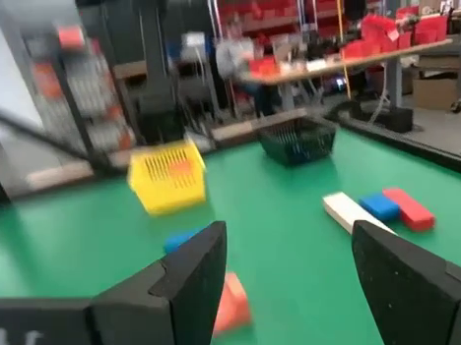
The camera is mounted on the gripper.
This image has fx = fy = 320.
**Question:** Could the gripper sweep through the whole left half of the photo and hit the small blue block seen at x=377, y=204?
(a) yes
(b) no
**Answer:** b

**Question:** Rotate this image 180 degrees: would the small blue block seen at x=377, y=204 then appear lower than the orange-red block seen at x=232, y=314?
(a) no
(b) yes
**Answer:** b

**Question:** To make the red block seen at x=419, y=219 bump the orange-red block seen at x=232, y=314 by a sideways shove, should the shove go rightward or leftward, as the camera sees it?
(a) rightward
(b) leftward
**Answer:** b

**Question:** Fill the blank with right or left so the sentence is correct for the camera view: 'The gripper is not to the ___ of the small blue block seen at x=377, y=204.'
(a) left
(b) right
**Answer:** b

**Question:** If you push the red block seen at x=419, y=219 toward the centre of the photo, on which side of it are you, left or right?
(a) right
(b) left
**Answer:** a

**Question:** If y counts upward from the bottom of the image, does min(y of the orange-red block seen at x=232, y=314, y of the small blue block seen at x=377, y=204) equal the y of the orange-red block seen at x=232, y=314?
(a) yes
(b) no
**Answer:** a

